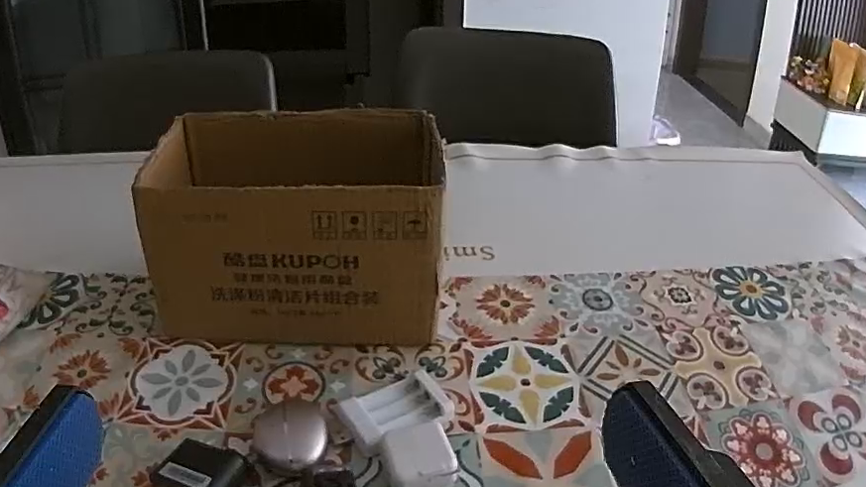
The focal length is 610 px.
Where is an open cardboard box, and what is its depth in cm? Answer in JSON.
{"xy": [292, 246], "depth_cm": 45.9}
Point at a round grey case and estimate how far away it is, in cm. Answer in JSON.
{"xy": [292, 439], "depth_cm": 38.9}
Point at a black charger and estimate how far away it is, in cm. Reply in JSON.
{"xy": [197, 472], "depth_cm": 35.9}
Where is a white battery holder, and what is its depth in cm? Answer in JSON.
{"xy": [391, 405], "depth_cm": 43.8}
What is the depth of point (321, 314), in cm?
49.2
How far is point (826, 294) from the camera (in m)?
0.513
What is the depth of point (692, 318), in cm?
50.7
